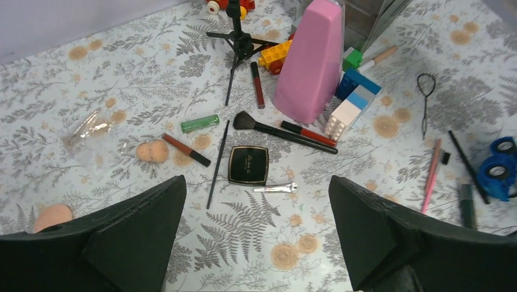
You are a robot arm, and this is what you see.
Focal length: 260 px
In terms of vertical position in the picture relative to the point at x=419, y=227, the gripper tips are further up.
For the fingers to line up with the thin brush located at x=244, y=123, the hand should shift 25 millimeters to the left.
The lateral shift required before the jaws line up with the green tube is 102 millimeters to the left.
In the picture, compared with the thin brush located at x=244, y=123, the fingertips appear lower.
